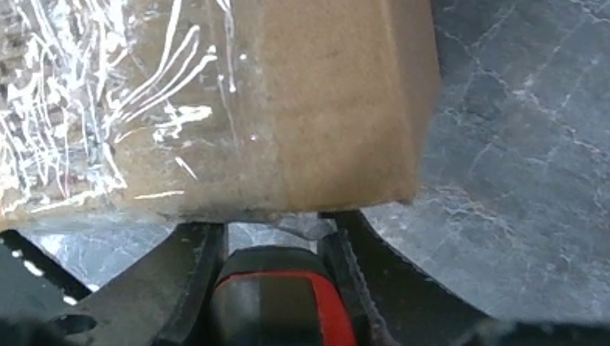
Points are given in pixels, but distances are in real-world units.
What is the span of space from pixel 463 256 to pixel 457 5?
0.276 ft

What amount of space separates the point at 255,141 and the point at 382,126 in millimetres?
19

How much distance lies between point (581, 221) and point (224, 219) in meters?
0.151

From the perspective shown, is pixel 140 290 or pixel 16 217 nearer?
pixel 140 290

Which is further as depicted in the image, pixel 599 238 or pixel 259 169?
pixel 599 238

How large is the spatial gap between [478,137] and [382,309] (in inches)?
5.69

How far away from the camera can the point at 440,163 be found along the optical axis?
0.734 feet

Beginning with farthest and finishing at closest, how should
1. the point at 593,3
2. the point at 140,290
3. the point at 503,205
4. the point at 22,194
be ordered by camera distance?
the point at 503,205 > the point at 593,3 > the point at 22,194 > the point at 140,290

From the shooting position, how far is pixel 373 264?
0.098 meters

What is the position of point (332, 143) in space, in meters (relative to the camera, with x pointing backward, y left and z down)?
(-0.101, -0.004, -0.005)

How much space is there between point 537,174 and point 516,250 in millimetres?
27

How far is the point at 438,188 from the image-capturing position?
0.742 feet

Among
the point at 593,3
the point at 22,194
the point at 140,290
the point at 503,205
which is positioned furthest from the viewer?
the point at 503,205

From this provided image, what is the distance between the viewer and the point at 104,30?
0.101 metres

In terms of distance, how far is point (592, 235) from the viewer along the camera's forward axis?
0.220 metres

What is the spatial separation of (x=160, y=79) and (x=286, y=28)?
0.021 meters

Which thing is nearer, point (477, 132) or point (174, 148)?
point (174, 148)

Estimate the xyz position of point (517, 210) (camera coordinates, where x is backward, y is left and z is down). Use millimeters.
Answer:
(-223, -69, 12)

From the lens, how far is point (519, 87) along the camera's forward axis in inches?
8.33

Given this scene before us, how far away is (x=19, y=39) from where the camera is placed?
4.15 inches

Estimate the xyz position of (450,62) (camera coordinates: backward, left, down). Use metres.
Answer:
(-0.214, -0.047, -0.035)

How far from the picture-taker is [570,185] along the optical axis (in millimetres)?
217

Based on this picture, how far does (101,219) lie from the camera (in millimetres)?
112
